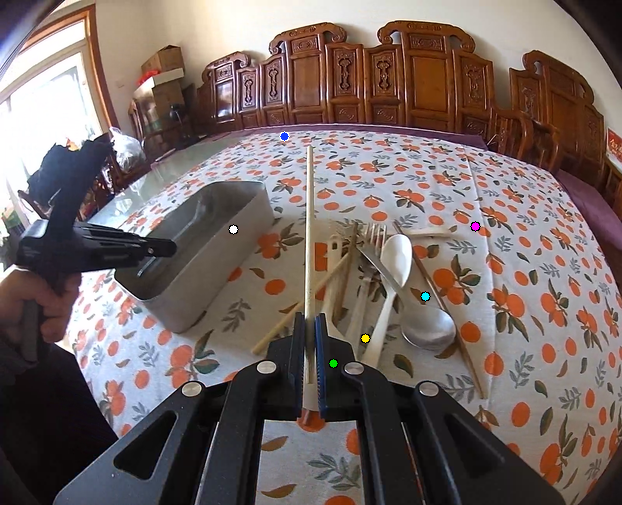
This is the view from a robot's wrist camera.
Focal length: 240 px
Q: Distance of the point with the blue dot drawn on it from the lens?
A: 67.8 centimetres
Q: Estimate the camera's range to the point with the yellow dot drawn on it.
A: 18.4 centimetres
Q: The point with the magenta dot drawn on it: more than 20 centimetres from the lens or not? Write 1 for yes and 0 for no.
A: 1
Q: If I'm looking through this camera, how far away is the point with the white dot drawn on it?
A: 24.6 centimetres
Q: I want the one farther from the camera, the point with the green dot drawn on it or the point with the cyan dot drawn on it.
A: The point with the cyan dot drawn on it
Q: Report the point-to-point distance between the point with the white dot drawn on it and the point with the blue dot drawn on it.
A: 56.3 centimetres
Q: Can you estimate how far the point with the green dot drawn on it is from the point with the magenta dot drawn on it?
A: 28.7 centimetres
